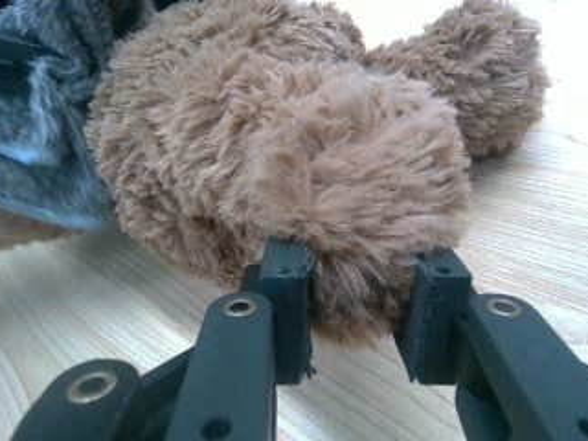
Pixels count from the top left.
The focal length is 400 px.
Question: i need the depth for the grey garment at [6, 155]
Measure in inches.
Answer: Around 7.1 in.

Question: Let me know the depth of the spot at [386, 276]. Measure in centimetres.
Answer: About 8.3 cm from the camera.

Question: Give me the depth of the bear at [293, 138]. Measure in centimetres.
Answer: I'd say 9.3 cm.

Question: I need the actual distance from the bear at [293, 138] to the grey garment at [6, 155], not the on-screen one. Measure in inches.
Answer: Estimated: 6.1 in.

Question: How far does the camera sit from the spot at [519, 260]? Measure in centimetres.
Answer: Roughly 15.9 cm.

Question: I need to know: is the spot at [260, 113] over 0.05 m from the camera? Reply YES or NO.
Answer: YES

